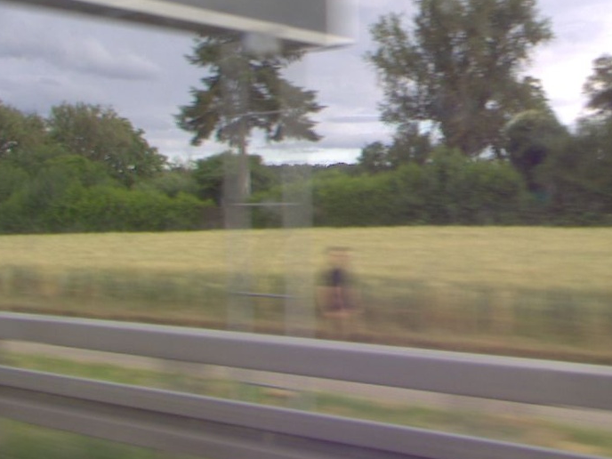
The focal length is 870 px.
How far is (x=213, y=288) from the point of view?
64.4 ft

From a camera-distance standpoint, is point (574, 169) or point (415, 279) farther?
point (574, 169)

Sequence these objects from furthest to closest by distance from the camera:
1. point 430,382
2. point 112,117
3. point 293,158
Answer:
point 112,117
point 430,382
point 293,158

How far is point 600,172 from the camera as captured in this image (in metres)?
35.8

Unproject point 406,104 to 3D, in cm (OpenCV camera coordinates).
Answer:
(651, -778, 5632)

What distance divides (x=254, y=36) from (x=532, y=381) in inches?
250

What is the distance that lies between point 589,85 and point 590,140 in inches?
318

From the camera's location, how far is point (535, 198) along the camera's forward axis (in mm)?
39015

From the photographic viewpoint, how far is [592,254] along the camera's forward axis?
20218 millimetres

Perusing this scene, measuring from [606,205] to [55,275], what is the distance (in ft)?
74.5

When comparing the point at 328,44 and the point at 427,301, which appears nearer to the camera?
the point at 328,44

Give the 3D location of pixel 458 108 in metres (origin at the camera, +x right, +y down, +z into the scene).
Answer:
(10.36, -7.95, 58.36)

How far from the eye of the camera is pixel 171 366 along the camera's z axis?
503 centimetres

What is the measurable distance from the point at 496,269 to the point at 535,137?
2986cm

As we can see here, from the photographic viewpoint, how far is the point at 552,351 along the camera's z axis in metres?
13.0

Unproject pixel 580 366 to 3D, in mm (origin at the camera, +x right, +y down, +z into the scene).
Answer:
(4084, 1973, 12607)

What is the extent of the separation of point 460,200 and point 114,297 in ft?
73.8

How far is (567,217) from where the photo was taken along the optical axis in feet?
120

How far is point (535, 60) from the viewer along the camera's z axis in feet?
174

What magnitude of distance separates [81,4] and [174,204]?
45721 mm

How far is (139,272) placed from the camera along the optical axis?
22120 mm

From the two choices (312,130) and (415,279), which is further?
(312,130)

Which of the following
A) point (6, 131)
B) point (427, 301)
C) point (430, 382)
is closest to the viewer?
point (430, 382)
